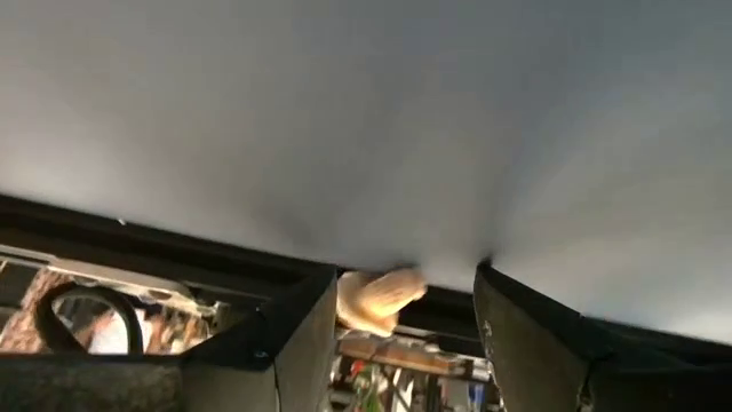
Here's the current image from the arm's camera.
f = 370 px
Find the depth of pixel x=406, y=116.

Around 63 millimeters.

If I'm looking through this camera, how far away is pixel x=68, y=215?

Around 151 millimeters.

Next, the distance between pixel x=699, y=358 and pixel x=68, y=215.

Around 275 millimeters.

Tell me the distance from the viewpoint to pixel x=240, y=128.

Around 77 millimeters.

